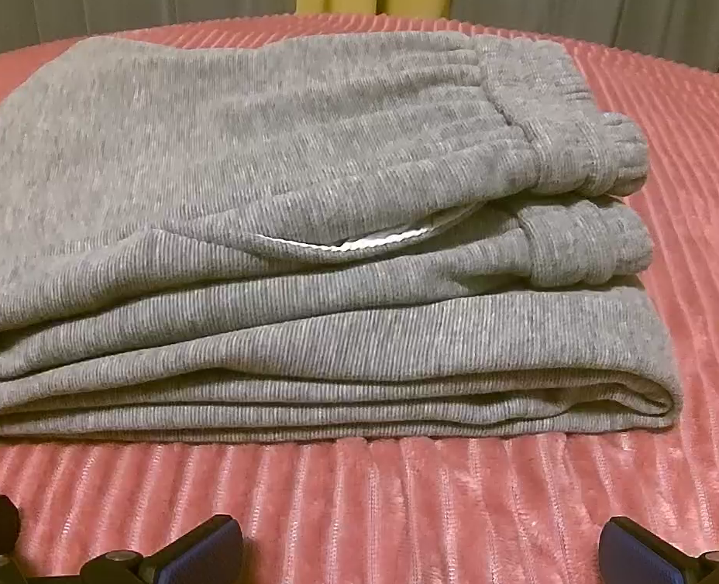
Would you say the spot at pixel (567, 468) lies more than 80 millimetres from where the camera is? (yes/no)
yes
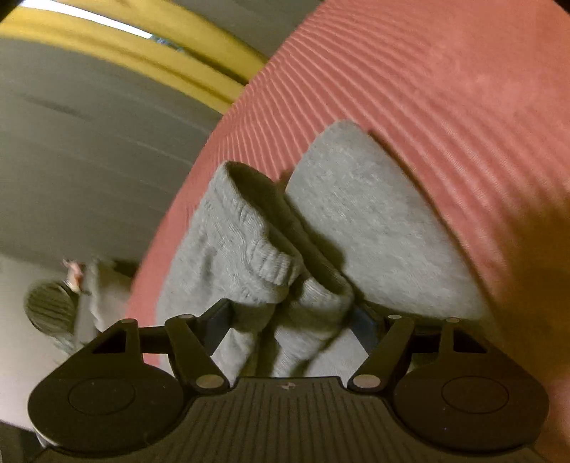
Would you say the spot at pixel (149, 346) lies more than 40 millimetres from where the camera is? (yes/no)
yes
